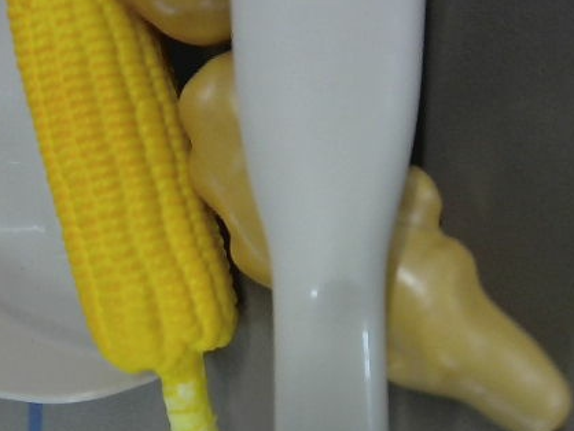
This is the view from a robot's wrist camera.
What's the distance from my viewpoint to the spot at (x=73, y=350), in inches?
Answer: 9.8 inches.
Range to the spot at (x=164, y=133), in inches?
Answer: 7.5 inches.
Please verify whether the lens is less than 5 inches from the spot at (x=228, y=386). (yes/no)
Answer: No.
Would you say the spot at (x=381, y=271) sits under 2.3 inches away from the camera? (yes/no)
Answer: No.
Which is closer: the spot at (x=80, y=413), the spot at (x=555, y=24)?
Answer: The spot at (x=555, y=24).
